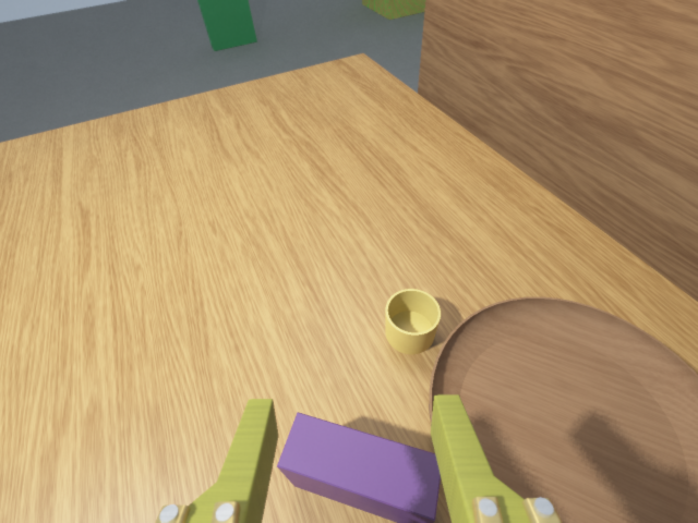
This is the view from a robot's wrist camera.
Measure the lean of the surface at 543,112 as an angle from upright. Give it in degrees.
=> 0°.
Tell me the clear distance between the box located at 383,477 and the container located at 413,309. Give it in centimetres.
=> 9.2 centimetres.
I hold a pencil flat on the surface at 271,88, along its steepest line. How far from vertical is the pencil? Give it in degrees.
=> 90°.
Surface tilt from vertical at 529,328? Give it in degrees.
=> 68°.
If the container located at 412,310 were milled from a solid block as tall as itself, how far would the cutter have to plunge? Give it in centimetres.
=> 3.3 centimetres.
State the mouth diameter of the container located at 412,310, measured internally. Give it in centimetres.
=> 4.3 centimetres.
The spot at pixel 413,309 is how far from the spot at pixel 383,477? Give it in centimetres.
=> 16.9 centimetres.
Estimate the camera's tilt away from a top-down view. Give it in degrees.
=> 40°.
